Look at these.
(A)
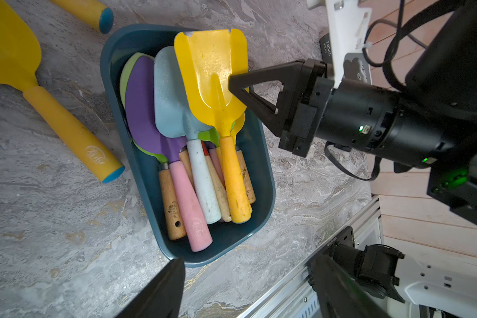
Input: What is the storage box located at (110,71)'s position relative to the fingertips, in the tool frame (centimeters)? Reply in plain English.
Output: Go 12.6 cm to the left, 8.4 cm up and 11.7 cm forward.
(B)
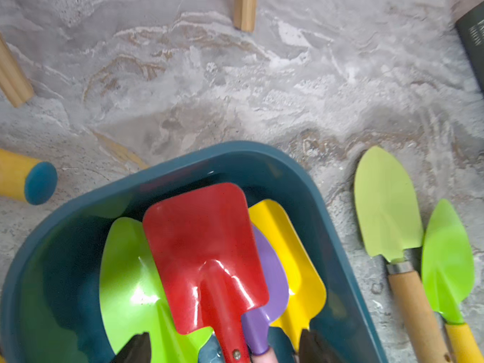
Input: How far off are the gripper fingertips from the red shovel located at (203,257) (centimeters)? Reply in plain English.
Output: Close to 6.6 cm.
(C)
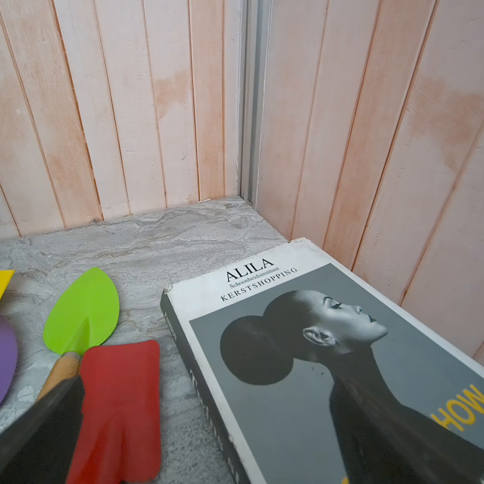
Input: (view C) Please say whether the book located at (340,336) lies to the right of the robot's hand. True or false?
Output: True.
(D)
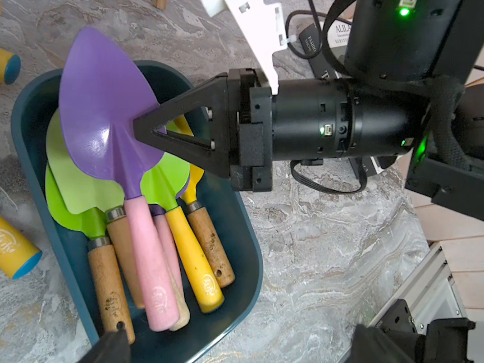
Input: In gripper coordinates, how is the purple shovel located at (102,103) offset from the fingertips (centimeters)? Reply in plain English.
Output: Should be 9.2 cm to the left, 3.3 cm up and 13.7 cm forward.
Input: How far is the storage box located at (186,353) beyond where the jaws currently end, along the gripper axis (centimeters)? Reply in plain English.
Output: 9.5 cm more.
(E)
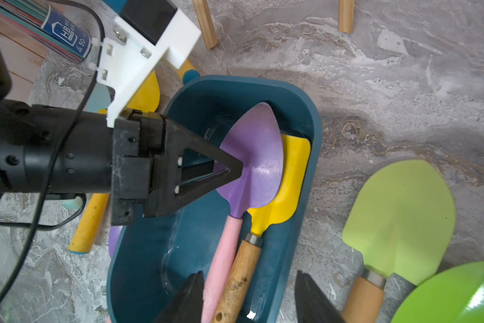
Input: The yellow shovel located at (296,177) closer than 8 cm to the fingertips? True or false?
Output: False.
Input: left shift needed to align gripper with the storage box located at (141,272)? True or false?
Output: True.
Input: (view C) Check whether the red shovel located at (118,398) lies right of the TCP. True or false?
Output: False.
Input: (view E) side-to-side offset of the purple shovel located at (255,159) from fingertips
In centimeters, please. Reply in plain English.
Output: That's 0.3 cm to the right.
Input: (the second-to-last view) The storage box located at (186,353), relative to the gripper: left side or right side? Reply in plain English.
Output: For the storage box located at (186,353), it's left.
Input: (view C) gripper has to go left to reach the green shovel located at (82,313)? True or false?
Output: True.
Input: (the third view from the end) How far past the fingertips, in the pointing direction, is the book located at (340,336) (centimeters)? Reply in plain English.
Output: About 9.4 cm.
